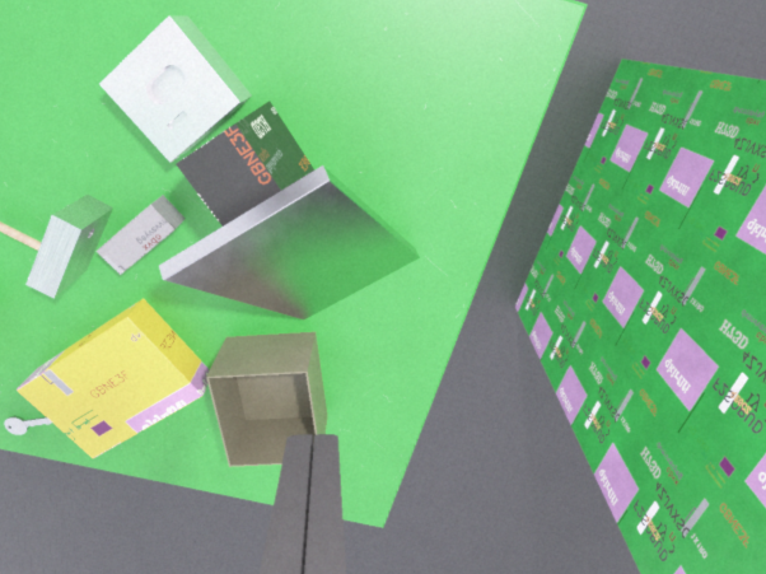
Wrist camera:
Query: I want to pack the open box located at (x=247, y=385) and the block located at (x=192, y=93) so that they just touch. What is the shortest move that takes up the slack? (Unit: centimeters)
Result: 17.9
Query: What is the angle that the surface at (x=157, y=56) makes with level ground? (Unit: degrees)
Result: 0
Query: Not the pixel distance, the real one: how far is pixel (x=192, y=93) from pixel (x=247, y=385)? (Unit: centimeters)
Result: 28.8
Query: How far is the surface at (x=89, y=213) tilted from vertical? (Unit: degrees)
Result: 0
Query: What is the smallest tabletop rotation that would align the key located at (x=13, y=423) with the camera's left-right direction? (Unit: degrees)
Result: 1
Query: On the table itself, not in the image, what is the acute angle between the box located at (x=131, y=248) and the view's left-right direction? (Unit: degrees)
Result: 37
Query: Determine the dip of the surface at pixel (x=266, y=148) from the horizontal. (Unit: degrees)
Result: 90
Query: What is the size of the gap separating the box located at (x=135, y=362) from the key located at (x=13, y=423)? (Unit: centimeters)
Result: 3.3
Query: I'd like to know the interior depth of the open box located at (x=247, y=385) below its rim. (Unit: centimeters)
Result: 6.5
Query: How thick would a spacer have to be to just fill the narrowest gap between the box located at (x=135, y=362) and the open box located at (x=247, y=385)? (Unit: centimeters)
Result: 2.1
